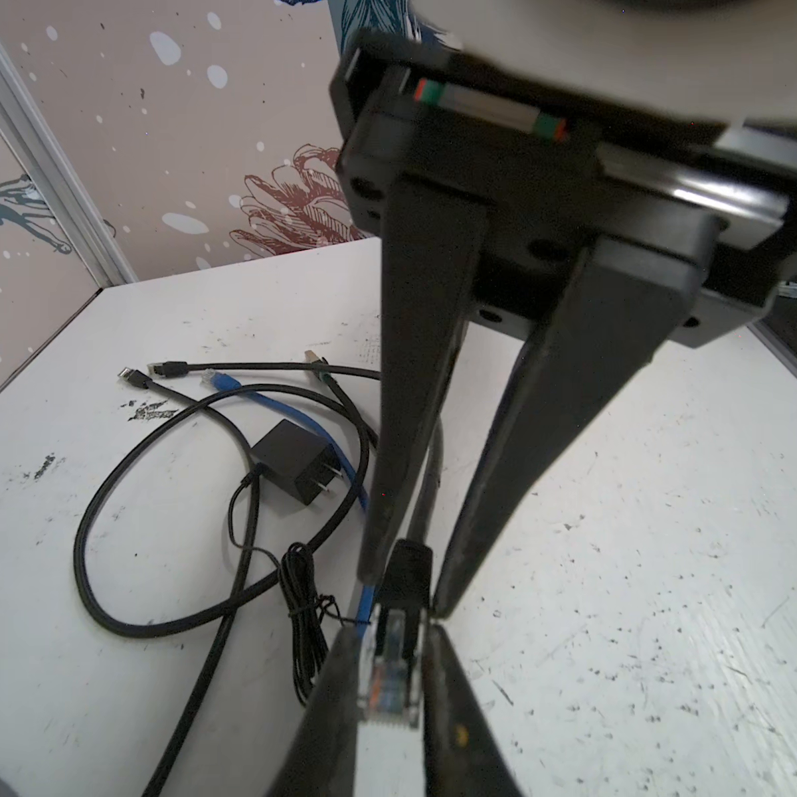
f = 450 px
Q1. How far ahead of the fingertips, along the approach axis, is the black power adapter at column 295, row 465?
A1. 17.5 centimetres

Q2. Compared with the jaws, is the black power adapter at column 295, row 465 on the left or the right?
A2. Left

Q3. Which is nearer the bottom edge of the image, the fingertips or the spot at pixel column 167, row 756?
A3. The spot at pixel column 167, row 756

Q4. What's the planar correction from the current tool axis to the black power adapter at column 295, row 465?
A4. Left 5.6 centimetres, down 8.2 centimetres

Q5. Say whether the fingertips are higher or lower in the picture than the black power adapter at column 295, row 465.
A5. Lower

